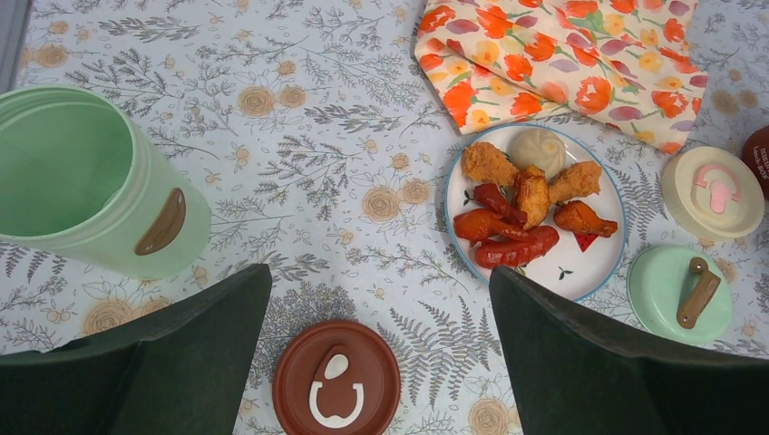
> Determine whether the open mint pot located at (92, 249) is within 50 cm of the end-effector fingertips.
yep
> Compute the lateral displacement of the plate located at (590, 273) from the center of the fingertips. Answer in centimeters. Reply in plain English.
About 22.0 cm to the right, I think.
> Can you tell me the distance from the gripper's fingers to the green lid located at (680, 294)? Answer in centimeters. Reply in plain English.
Around 41.0 cm to the green lid located at (680, 294).
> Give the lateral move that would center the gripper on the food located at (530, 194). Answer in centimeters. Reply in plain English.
15.2 cm to the right, approximately.
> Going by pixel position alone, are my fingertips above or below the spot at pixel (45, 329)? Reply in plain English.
The fingertips appear above the spot at pixel (45, 329) in the frame.
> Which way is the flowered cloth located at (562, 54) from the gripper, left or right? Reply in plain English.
The flowered cloth located at (562, 54)? right.
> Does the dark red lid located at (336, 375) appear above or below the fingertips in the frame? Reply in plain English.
In the frame, the dark red lid located at (336, 375) is below the fingertips.
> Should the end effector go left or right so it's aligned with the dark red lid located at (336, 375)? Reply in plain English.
Left.
